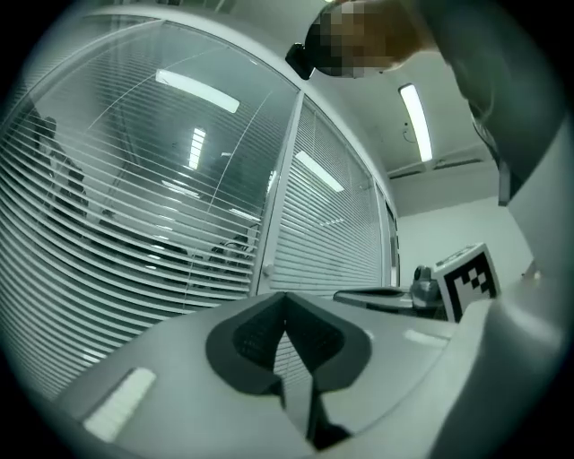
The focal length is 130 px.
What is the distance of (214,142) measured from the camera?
0.352 m

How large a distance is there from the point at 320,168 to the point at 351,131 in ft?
4.160

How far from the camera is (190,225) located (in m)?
0.287

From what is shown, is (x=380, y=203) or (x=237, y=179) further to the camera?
(x=380, y=203)

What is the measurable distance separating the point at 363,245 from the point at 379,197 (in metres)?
1.130

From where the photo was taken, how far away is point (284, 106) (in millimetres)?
623

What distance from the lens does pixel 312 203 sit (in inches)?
23.66

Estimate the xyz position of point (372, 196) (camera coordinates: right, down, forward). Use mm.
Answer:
(956, -357, 1352)

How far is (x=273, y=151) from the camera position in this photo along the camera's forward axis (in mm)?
503

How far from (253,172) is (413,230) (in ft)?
11.320

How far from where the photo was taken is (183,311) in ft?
0.762

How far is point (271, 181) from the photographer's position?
459mm

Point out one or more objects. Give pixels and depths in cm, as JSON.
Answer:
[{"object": "knob", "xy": [265, 269], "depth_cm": 36.1}]

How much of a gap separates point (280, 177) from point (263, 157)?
107 millimetres

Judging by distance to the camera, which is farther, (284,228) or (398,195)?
(398,195)

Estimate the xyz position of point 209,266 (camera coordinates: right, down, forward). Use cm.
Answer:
(-19.2, 9.5, 30.1)

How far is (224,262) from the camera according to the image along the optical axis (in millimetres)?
330

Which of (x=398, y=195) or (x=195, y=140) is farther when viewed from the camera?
(x=398, y=195)
